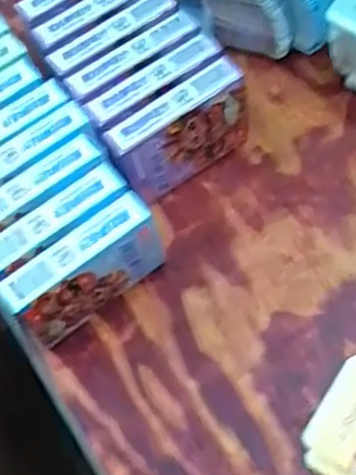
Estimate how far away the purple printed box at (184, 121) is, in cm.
47.3
